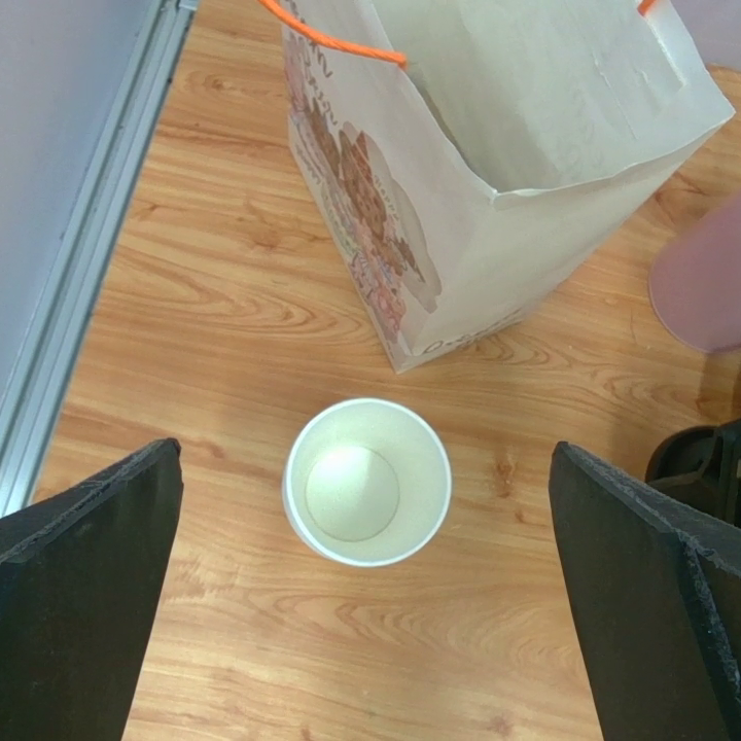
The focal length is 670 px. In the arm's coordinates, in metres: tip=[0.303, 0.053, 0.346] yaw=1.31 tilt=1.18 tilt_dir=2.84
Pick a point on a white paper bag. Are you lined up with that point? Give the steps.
White paper bag: pixel (433, 152)
Spot straight below the gripper: (320, 538)
Offset right in the image ~ 0.033 m
Offset up in the image ~ 0.138 m
Image right, in the arm's axes = (cos(yaw), sin(yaw)) = (cos(1.31), sin(1.31)) = (0.258, 0.966)
Image up, in the arm's axes = (-sin(yaw), cos(yaw)) = (-0.966, 0.258)
Move = offset right * image right + offset up * image up = 0.033 * (0.258, 0.966) + 0.138 * (-0.966, 0.258) = (-0.125, 0.067) m
Goal = tip + move = (0.303, 0.053) + (-0.125, 0.067) = (0.178, 0.120) m
Length of the move = sqrt((-0.125)**2 + 0.067**2) = 0.142 m
Lined up (within 0.02 m)? 0.142 >= 0.02, so no
